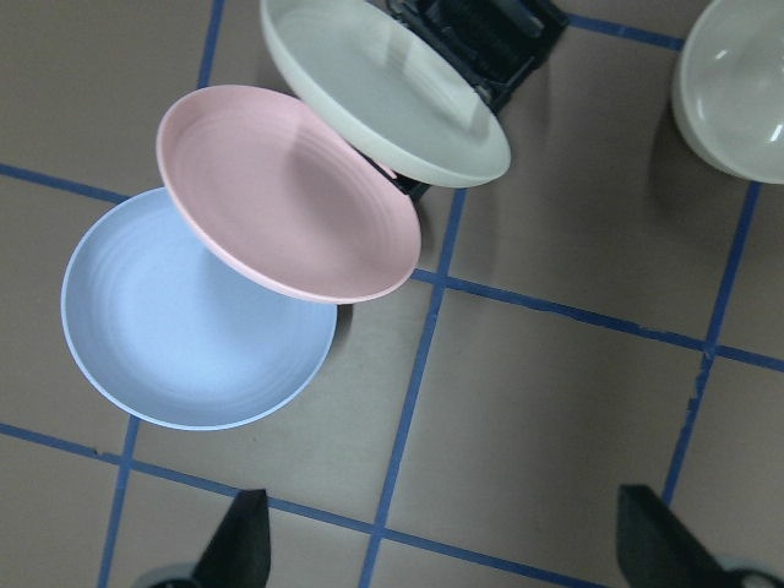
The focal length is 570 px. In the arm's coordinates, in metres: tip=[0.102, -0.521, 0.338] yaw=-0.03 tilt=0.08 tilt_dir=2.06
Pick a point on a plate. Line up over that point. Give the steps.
Plate: pixel (184, 342)
Where the gripper would land: (429, 344)
Gap right in the image ≈ -0.197 m
Gap up in the image ≈ 0.012 m
Image right, in the arm's axes = (cos(yaw), sin(yaw)) = (cos(-0.03), sin(-0.03)) = (1.000, -0.030)
Image up, in the arm's axes = (-sin(yaw), cos(yaw)) = (0.030, 1.000)
Move = gap right · image right + gap up · image up = -0.197 · (1.000, -0.030) + 0.012 · (0.030, 1.000) = (-0.197, 0.018) m
Target = tip + move = (0.102, -0.521) + (-0.197, 0.018) = (-0.095, -0.503) m
Length of the move = √((-0.197)² + 0.018²) = 0.198 m
Lined up before moving (within 0.02 m)? 0.198 ≥ 0.02, so no
